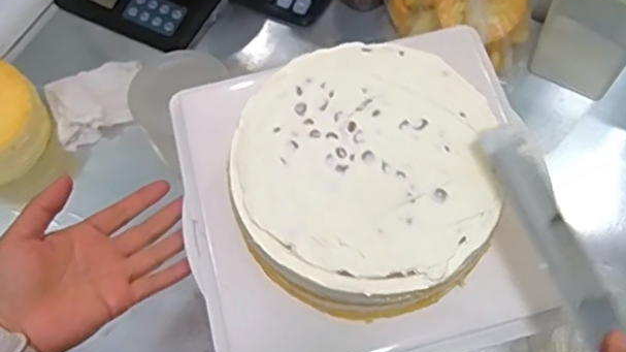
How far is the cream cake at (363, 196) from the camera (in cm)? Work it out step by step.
Endpoints: (231, 200), (501, 201)
Real size ≈ 19.8 cm
Size in the image = √((501 - 231)² + (201 - 200)²) = 270 px
Focal length ≈ 590 px
Depth = focal length · real size / size in the image = 590 · 19.8 / 270 = 43.3 cm
